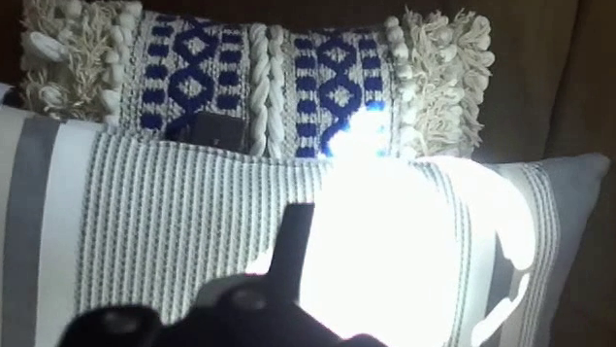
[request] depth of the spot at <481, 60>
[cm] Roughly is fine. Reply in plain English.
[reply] The distance between the lens and the spot at <481, 60> is 73 cm.
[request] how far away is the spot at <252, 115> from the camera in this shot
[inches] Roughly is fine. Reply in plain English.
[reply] From the viewpoint of this photo, the spot at <252, 115> is 26 in away.
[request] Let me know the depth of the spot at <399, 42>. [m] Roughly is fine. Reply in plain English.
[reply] The spot at <399, 42> has a depth from the camera of 0.69 m.
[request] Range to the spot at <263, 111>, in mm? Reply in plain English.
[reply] The depth of the spot at <263, 111> is 659 mm.
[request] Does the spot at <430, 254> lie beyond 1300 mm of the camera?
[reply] Nope.
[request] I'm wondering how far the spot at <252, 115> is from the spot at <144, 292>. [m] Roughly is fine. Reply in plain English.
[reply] The actual distance between the spot at <144, 292> and the spot at <252, 115> is close to 0.20 m.
